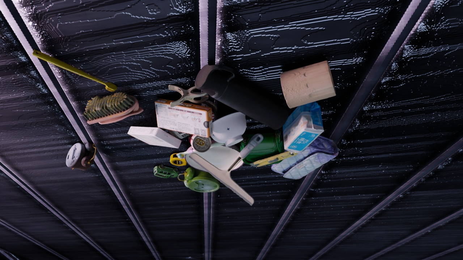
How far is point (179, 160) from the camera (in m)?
1.095
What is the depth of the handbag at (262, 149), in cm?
98.7
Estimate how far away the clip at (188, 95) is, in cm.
81.4
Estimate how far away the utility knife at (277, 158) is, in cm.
96.6
